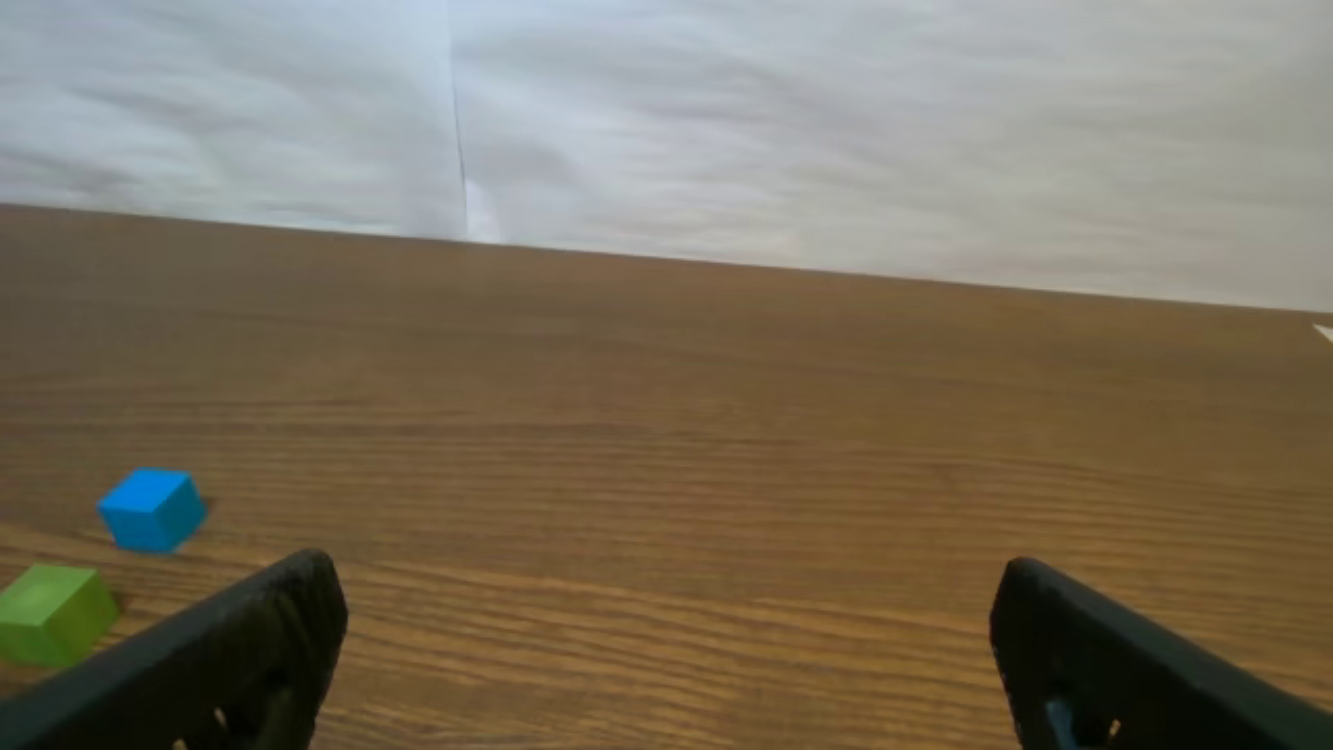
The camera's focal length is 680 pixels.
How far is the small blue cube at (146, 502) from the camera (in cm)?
31.9
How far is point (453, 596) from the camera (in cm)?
30.1
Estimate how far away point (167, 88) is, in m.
0.60
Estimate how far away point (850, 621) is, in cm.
30.1
